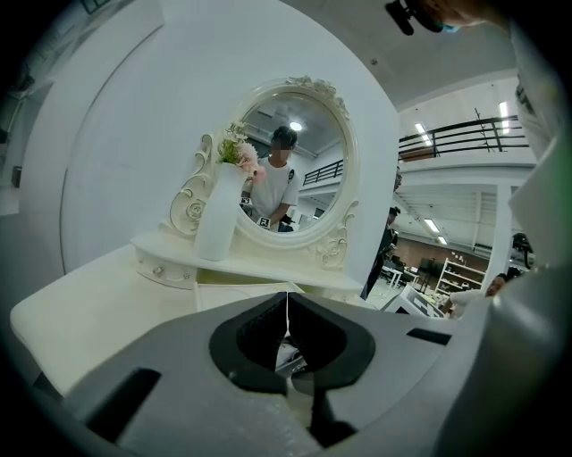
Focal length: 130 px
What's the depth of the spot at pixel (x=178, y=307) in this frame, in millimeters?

217

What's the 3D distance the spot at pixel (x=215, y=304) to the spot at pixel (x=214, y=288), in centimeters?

4.5

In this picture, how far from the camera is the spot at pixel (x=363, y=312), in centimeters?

6.8

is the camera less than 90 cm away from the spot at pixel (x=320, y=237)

yes

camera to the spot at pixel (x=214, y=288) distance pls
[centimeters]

22.8

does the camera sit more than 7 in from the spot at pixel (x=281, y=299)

no

